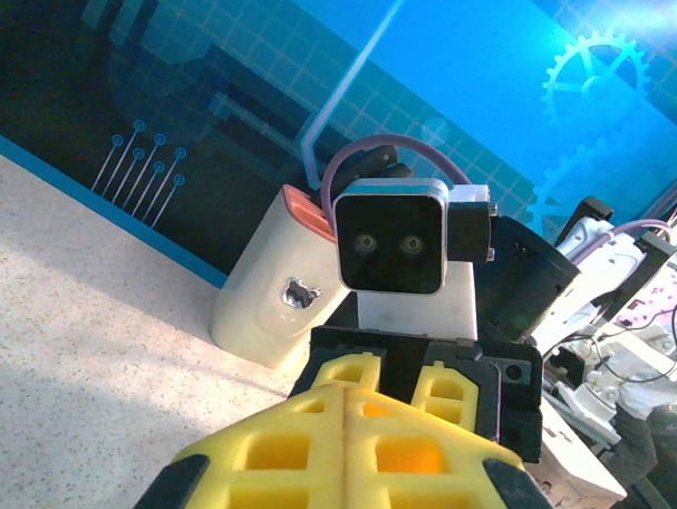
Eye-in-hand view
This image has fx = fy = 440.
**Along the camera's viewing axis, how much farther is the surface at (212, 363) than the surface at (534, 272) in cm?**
30

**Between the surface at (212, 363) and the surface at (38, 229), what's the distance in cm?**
27

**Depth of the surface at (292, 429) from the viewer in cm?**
7

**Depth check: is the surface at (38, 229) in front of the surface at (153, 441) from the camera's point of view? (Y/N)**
N.

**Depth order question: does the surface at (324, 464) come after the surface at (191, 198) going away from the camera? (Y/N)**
N.

